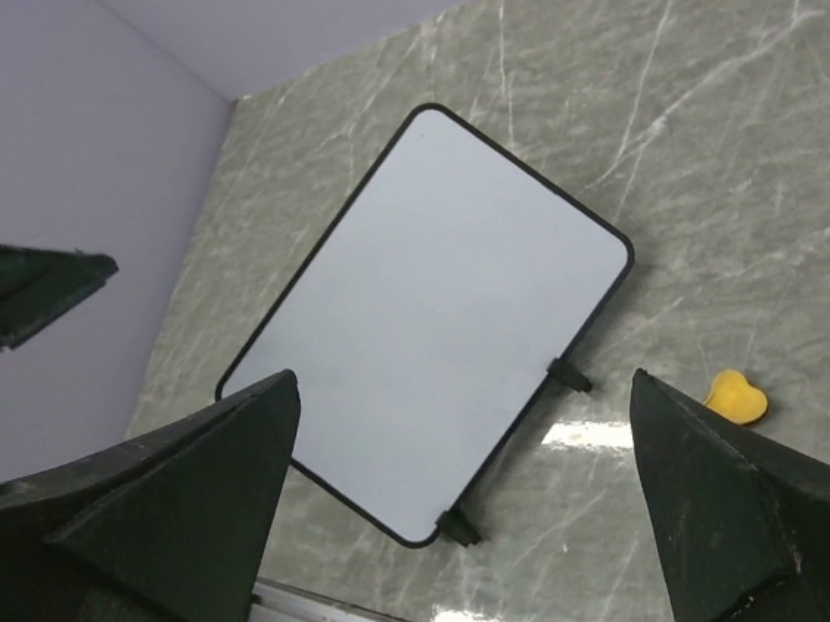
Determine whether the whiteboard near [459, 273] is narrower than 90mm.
No
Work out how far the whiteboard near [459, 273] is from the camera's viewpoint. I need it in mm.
The estimated depth of the whiteboard near [459, 273] from the camera is 451mm.
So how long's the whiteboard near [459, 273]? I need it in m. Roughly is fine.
At full length, the whiteboard near [459, 273] measures close to 0.29m.
